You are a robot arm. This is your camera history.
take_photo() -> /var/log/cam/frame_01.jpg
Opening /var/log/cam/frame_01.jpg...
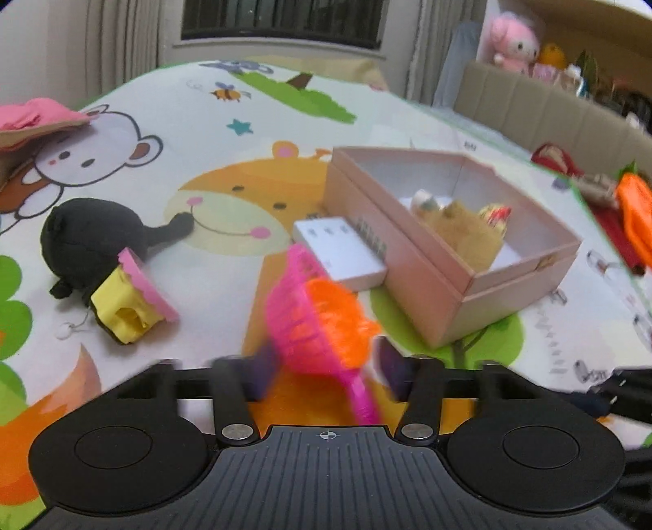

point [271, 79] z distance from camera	57.2cm.
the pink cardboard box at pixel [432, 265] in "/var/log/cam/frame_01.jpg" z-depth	18.1cm.
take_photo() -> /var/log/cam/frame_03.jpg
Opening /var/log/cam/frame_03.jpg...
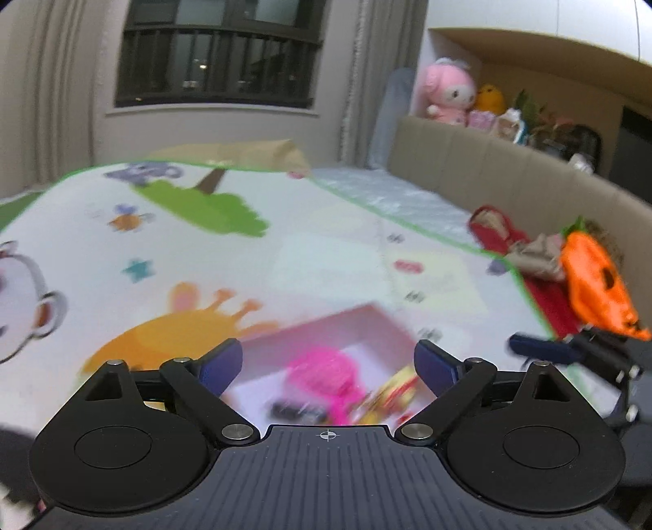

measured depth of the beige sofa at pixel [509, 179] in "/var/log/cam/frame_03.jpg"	97.2cm.
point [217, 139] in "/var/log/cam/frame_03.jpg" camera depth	177.3cm.
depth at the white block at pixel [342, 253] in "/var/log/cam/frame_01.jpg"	23.1cm.
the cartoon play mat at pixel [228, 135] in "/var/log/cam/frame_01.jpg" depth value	41.0cm.
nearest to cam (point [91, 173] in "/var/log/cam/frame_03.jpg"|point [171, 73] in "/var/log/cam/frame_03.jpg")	Point [91, 173] in "/var/log/cam/frame_03.jpg".
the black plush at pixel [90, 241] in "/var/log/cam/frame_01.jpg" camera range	14.9cm.
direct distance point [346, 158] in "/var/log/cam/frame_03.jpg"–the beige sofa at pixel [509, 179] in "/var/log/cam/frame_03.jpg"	142.2cm.
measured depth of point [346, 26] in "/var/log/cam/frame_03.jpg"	171.3cm.
